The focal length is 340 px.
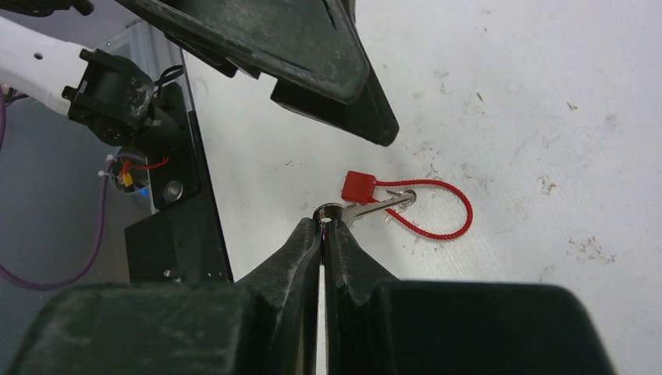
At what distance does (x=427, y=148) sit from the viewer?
38.5 cm

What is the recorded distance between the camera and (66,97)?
13.48 inches

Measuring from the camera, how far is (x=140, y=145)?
0.43m

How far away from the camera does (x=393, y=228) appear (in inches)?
14.35

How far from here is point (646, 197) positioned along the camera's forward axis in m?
0.31

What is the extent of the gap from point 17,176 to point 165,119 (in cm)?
33.5

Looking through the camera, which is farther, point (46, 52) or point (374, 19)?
point (374, 19)

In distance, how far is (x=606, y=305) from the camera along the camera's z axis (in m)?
0.29

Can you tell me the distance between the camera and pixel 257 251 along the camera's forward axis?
15.70 inches

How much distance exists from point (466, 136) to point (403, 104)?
8.4 centimetres

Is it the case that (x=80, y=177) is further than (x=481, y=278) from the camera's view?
Yes

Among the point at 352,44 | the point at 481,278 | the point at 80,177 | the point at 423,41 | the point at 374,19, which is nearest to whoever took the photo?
the point at 352,44

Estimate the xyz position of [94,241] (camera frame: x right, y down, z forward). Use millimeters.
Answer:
(-328, 77, 469)

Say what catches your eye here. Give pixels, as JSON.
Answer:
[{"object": "keys", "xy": [367, 209]}]

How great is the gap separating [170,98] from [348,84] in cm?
49.3

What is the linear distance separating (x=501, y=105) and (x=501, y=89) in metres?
0.02

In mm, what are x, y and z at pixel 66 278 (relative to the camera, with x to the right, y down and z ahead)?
(-361, 126, 461)

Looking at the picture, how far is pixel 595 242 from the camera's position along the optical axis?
12.19 inches
